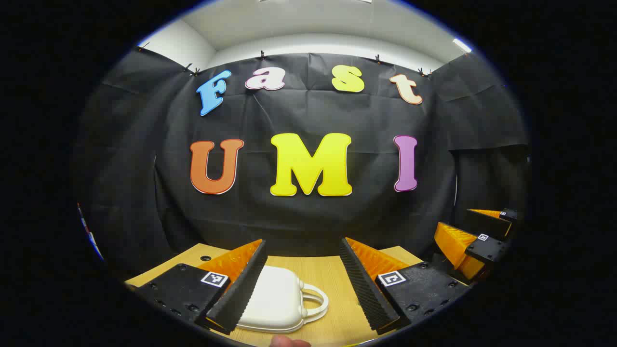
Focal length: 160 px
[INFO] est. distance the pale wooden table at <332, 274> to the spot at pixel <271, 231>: 33.0 cm
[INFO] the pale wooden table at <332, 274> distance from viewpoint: 47.7 cm
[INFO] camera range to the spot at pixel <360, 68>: 66.7 cm
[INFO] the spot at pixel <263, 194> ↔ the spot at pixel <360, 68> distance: 96.8 cm
